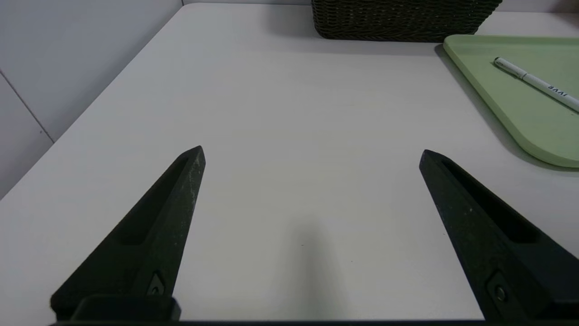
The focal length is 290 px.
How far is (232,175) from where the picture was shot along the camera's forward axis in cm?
23.8

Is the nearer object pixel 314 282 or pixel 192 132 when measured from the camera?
pixel 314 282

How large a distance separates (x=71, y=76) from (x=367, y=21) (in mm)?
371

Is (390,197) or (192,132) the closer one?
(390,197)

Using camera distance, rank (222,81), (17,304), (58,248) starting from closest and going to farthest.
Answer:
(17,304), (58,248), (222,81)

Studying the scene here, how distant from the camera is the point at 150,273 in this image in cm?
7.2

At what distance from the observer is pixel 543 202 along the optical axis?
221 mm

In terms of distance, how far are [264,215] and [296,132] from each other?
0.099 meters

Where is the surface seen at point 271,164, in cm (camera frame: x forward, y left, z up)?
(24.8, 1.5, 0.0)

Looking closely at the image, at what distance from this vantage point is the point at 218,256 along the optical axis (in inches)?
7.37

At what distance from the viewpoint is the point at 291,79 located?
0.352 metres

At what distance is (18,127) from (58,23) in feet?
0.360

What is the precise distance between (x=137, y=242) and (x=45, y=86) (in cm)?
28.3

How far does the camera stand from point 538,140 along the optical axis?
27.1 centimetres

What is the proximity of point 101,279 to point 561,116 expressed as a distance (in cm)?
40.9

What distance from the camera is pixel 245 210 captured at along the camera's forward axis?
21.4 cm

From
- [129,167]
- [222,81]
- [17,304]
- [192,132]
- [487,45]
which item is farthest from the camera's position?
[487,45]

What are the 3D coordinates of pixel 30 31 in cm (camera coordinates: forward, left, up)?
(25.0, 22.4, 11.5)

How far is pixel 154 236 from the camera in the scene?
7.6 centimetres

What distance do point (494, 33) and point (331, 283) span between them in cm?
52.2

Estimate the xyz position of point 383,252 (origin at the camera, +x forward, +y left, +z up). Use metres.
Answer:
(0.191, -0.062, -0.057)

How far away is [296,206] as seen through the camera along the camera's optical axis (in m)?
0.217

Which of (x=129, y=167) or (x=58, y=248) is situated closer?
(x=58, y=248)
